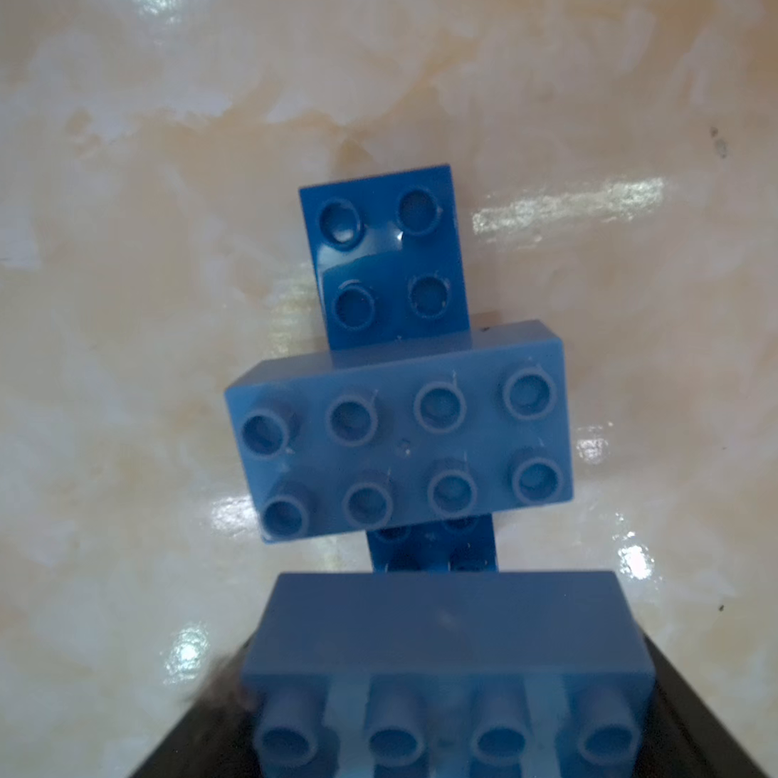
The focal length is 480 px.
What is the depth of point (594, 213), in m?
0.12
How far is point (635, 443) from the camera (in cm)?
13.5
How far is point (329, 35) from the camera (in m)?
0.11
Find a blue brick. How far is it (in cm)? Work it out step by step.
Pixel: (417, 431)
Edges: (241, 458), (565, 408)
Size in pixels = sqrt((565 - 241)^2 + (458 - 408)^2) = 328 px
Actual size ≈ 6.1 cm
Depth = focal length * actual size / size in pixels = 480 * 6.1 / 328 = 8.9 cm
